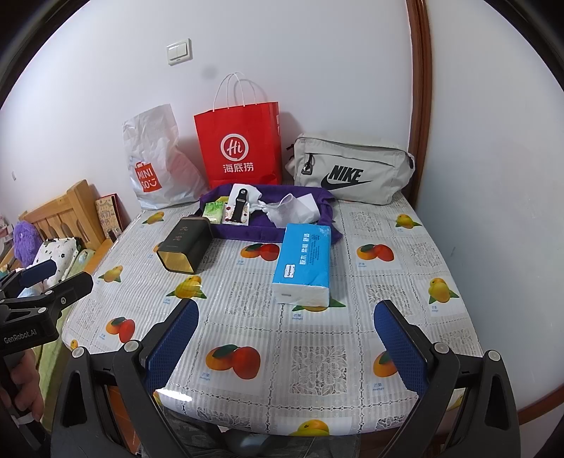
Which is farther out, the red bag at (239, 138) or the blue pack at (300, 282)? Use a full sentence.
Of the red bag at (239, 138) and the blue pack at (300, 282), the more remote from the camera is the red bag.
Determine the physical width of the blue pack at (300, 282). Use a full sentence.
The blue pack at (300, 282) has a width of 3.3 inches.
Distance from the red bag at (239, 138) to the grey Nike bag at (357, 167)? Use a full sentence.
Measured in 3D, the distance from the grey Nike bag at (357, 167) to the red bag at (239, 138) is 13.3 inches.
